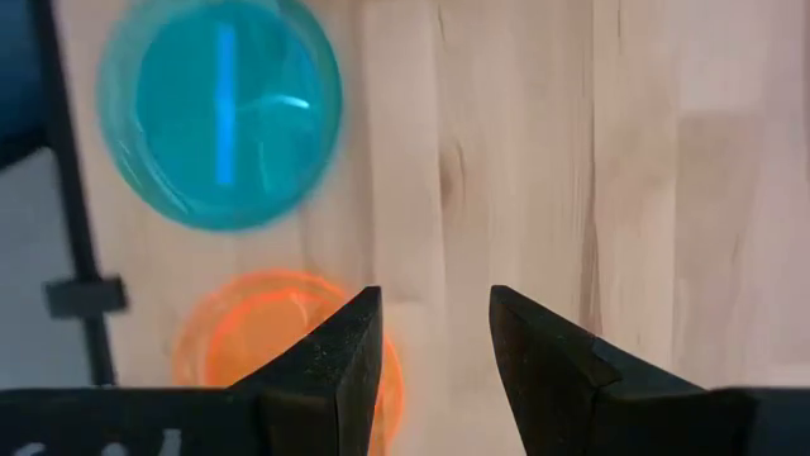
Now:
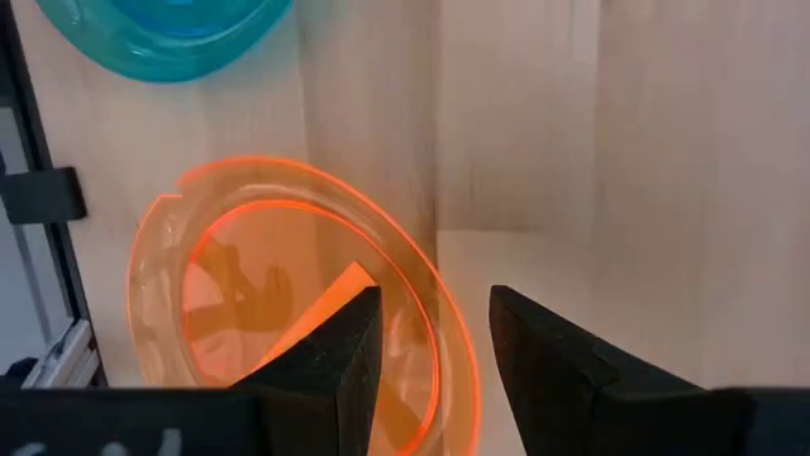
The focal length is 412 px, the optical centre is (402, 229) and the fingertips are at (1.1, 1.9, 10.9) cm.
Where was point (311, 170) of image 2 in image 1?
[307, 278]
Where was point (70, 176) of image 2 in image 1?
[118, 285]
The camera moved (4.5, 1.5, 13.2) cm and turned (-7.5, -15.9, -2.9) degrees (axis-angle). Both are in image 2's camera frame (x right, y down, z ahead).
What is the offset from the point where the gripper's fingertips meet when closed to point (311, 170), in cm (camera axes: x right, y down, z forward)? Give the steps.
Match in image 1: (307, 278)
Lens distortion: small
Without the rotation = (307, 278) rotated by (7.5, 15.9, 2.9) degrees = (422, 221)
Shift in x = 422 - 311 = 111 px
Pixels from centre = 422 - 402 = 20 px
Depth = (focal length * move right - pixels from centre * move ahead) / shift = (412 * 4.5 - 20 * 13.2) / 111 = (1854 - 264) / 111 = 1590 / 111 = 14.3 cm
Right of the camera = (x - centre x) * depth / focal length = (311 - 402) * 14.3 / 412 = -3.2 cm
Down from the camera = (y - centre y) * depth / focal length = (170 - 229) * 14.3 / 412 = -2.0 cm
From the fingertips = (right, down, depth) - fingertips = (-3.2, -2.0, 14.3) - (1.1, 1.9, 10.9) = (-4.3, -3.9, 3.4) cm
Between the fingers? no
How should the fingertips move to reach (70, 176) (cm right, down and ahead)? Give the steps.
Match in image 1: (118, 285)
Lens distortion: small
Without the rotation = (118, 285) rotated by (7.5, 15.9, 2.9) degrees = (263, 217)
Shift in x = 263 - 70 = 193 px
Pixels from centre = 263 - 402 = -139 px
Depth = (focal length * move right - pixels from centre * move ahead) / shift = (412 * 4.5 - (-139) * 13.2) / 193 = (1854 - (-1834.8)) / 193 = 3688.8 / 193 = 19.1 cm
Right of the camera ~ -15.6 cm
Down from the camera ~ -2.5 cm
From the fingertips = (right, down, depth) - fingertips = (-15.6, -2.5, 19.1) - (1.1, 1.9, 10.9) = (-16.7, -4.4, 8.2) cm
Between the fingers? no
